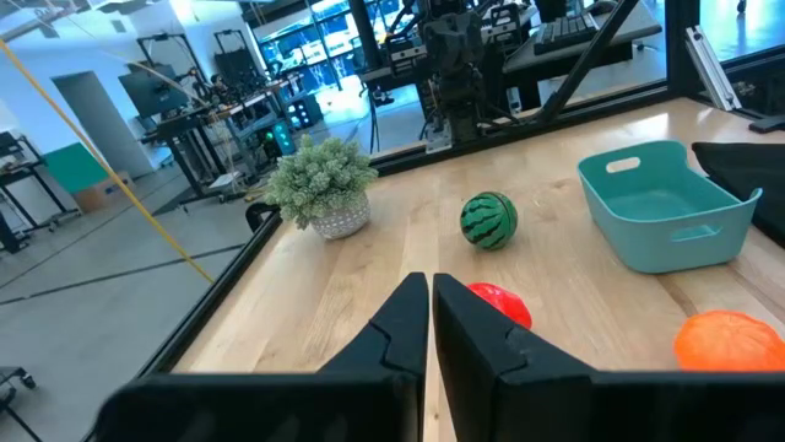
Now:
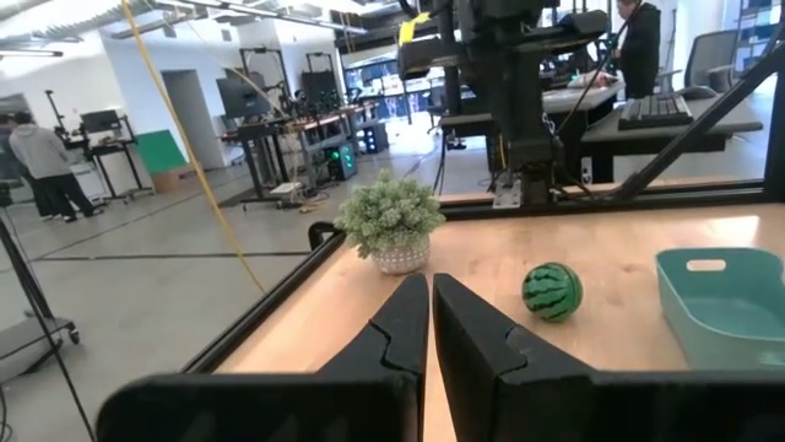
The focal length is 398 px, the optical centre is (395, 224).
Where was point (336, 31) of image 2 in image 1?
[241, 3]
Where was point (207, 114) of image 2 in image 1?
[120, 118]
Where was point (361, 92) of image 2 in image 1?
[282, 65]
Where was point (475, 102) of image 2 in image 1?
[392, 51]
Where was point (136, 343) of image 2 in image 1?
[100, 371]
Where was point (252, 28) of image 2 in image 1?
[146, 14]
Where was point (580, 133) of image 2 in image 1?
[500, 64]
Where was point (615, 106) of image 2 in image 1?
[530, 32]
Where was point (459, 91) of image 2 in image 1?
[375, 42]
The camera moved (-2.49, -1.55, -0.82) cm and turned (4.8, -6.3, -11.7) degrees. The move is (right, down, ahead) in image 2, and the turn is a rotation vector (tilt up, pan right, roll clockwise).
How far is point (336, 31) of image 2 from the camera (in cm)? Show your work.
Same point in image 1: (241, 3)
Lens distortion: small
With the camera's turn undone = (241, 3) rotated by (-4.8, 6.3, 11.7) degrees = (335, 30)
Parallax in x = 335 − 336 = -1 px, too small to triangulate
Estimated depth ≈ 545.3 cm
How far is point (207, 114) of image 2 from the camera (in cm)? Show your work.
Same point in image 1: (120, 118)
Lens distortion: small
With the camera's turn undone = (120, 118) rotated by (-4.8, 6.3, 11.7) degrees = (206, 114)
Parallax in x = 206 − 207 = -1 px, too small to triangulate
Estimated depth ≈ 578.8 cm
